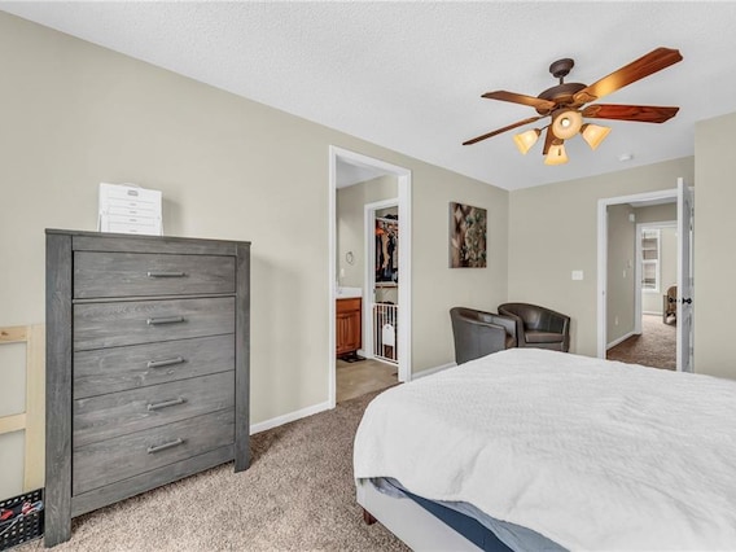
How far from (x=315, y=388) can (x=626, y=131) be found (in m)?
3.51

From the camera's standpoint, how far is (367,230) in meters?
4.84

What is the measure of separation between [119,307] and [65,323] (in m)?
0.20

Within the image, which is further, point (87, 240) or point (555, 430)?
point (87, 240)

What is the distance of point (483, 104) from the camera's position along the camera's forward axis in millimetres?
2564

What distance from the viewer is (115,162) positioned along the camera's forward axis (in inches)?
82.2

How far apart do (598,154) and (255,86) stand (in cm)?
338

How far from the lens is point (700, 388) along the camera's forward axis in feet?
5.12

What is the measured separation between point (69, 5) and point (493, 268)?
4583 millimetres

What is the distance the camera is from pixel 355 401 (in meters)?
3.21

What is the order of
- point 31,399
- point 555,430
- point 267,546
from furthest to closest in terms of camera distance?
1. point 31,399
2. point 267,546
3. point 555,430

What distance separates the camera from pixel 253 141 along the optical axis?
2622 millimetres

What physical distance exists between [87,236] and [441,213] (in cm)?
328

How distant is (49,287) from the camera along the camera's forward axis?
1.56 metres

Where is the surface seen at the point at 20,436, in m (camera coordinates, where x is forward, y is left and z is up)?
(1.84, 1.73, -0.80)

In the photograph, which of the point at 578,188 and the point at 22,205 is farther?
the point at 578,188

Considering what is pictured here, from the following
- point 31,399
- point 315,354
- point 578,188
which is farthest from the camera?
point 578,188

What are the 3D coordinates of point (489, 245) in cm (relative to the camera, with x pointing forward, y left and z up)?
(476, -168, 42)

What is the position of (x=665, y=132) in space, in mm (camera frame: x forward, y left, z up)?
(3000, -2640, 1268)

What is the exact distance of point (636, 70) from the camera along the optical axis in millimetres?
1593

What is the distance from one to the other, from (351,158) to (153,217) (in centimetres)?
176

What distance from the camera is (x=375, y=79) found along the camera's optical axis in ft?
7.50

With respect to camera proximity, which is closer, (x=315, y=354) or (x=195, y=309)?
(x=195, y=309)
